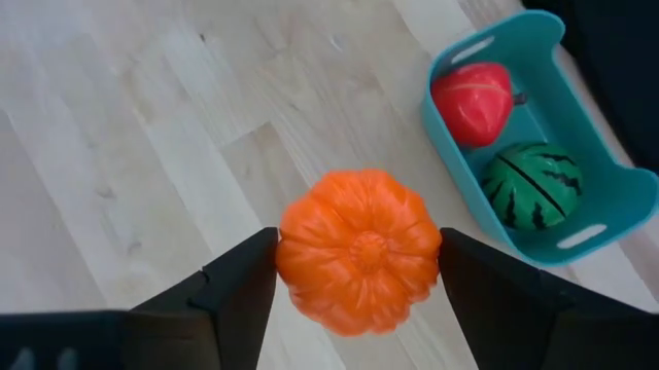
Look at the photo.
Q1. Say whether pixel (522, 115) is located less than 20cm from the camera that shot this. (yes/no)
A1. No

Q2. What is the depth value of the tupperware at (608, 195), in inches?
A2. 8.9in from the camera.

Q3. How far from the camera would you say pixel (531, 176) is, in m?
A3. Close to 0.212m.

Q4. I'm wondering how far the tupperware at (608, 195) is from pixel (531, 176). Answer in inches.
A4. 2.6in

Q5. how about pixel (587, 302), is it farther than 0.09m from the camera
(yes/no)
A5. No

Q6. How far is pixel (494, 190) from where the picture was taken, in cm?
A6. It's roughly 22.5cm from the lens.

